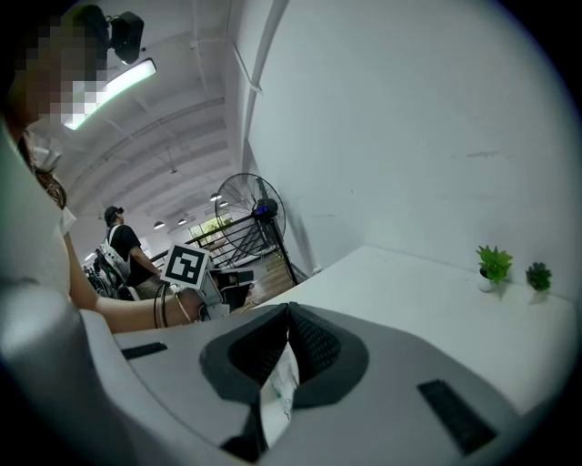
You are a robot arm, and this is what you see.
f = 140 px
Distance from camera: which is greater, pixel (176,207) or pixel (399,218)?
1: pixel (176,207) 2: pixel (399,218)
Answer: 1
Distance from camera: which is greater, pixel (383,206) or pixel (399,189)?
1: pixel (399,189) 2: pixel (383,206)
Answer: 2
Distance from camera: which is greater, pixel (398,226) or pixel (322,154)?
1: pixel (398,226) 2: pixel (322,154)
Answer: 2
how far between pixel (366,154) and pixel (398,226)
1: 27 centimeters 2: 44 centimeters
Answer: 1
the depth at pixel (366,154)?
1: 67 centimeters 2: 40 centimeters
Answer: 2
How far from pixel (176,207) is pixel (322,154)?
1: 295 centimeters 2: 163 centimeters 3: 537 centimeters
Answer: 3
